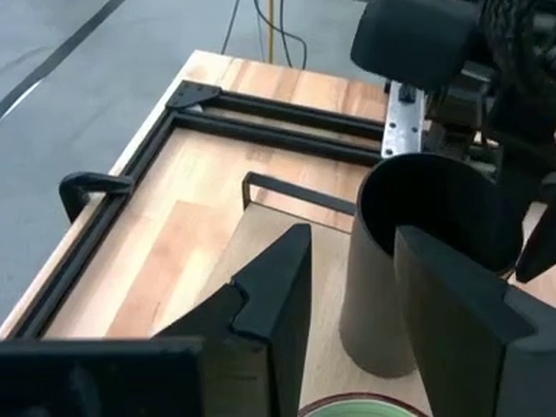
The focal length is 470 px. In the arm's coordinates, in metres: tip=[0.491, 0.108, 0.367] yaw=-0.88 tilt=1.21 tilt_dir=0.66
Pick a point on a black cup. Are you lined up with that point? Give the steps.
Black cup: at (375, 295)
Going straight down, the gripper lands: below the image
Error right in the image ≈ 0.027 m
Error up in the image ≈ 0.054 m
Image right, in the arm's axes = (cos(yaw), sin(yaw)) = (cos(-0.88), sin(-0.88)) = (0.637, -0.771)
Image up, in the arm's axes = (-sin(yaw), cos(yaw)) = (0.771, 0.637)
Move = error right × image right + error up × image up = 0.027 × (0.637, -0.771) + 0.054 × (0.771, 0.637) = (0.059, 0.014) m
Goal = tip + move = (0.491, 0.108) + (0.059, 0.014) = (0.550, 0.122) m
Distance to move = √(0.059² + 0.014²) = 0.061 m
Lined up (within 0.02 m)? 0.061 ≥ 0.02, so no
